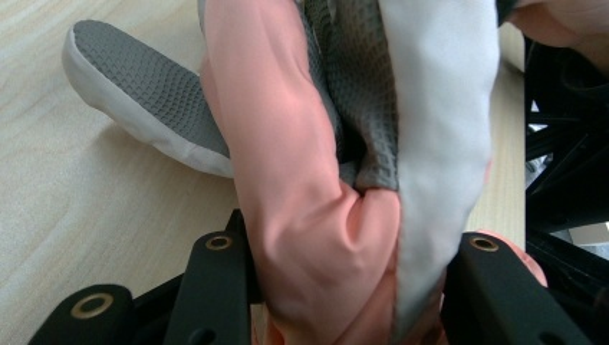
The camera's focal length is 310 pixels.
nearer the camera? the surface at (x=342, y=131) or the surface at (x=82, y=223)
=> The surface at (x=342, y=131)
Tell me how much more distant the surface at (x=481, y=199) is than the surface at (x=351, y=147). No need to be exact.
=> About 124 millimeters
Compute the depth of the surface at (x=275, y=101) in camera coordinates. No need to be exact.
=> About 66 millimeters
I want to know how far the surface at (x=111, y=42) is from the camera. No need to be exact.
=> About 84 millimeters
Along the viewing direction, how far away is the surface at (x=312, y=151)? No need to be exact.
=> About 66 millimeters
